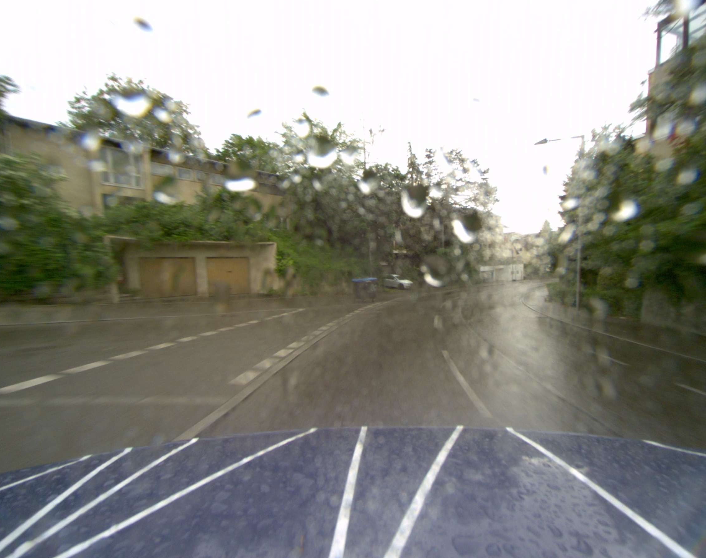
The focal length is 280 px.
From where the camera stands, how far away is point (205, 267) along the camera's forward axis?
1597cm

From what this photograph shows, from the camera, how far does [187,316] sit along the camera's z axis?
1075cm

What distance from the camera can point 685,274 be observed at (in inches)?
263

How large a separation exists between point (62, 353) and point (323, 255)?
51.2ft

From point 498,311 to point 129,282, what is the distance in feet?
56.6

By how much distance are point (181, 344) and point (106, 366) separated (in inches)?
68.4

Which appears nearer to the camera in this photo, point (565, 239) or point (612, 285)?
point (612, 285)

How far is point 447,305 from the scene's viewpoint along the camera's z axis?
14680 mm

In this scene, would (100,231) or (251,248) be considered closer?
(100,231)

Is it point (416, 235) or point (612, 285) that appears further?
point (416, 235)

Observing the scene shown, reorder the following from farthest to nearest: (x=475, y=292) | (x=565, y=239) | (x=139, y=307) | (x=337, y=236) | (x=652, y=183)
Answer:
(x=337, y=236) > (x=475, y=292) > (x=565, y=239) > (x=139, y=307) > (x=652, y=183)

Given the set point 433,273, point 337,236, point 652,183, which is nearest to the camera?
point 652,183

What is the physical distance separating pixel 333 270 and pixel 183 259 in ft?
28.6

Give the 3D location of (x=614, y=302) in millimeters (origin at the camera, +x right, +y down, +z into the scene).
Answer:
(10198, 920, 10520)

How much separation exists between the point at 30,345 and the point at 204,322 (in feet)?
13.1

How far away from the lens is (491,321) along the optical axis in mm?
9967

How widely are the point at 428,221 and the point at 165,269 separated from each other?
3024cm

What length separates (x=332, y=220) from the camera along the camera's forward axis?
81.8ft

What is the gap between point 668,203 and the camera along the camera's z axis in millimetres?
6387

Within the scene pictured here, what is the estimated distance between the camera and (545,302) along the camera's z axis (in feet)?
50.6

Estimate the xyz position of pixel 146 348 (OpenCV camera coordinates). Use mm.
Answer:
(-4485, 1516, 6330)

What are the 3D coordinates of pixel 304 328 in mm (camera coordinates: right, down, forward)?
(-1517, 1585, 9027)

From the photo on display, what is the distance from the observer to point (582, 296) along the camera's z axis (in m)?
12.9
